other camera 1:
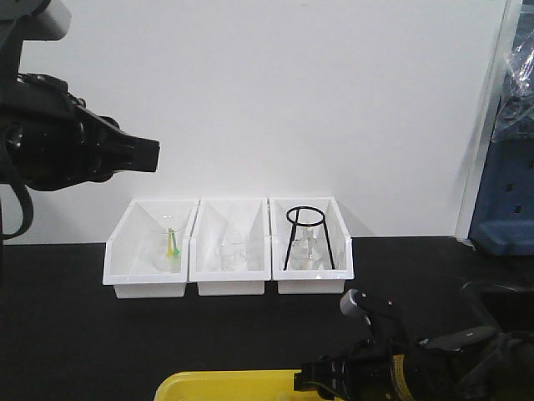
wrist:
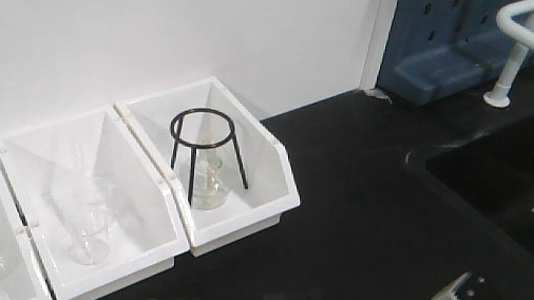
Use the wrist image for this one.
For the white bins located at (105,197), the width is 150 mm.
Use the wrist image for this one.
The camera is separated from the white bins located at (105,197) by 719 mm.
